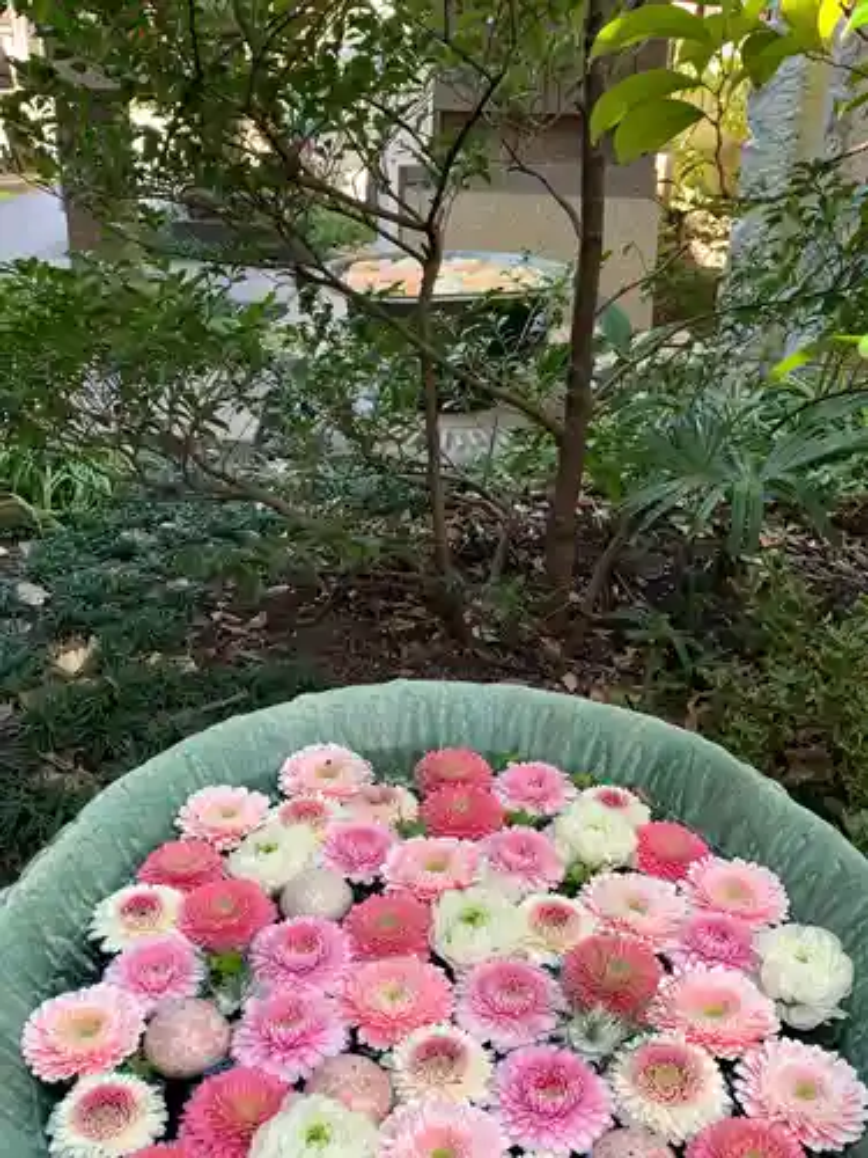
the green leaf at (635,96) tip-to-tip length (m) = 0.08
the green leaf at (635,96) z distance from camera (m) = 1.47
